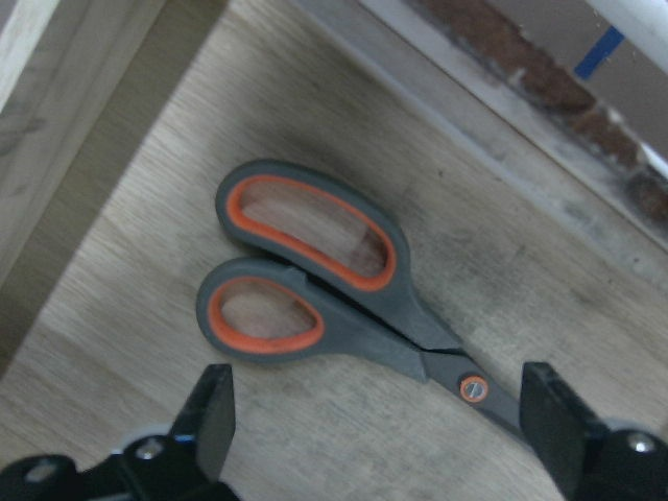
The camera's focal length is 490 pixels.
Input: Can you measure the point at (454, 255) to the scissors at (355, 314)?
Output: About 4.3 cm.
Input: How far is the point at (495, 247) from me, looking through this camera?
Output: Depth: 18.2 cm.
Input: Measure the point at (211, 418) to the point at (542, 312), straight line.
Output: It comes to 12.9 cm.
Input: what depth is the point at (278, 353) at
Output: The point at (278, 353) sits about 18.5 cm away.
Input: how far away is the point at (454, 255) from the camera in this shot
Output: Estimated at 18.3 cm.
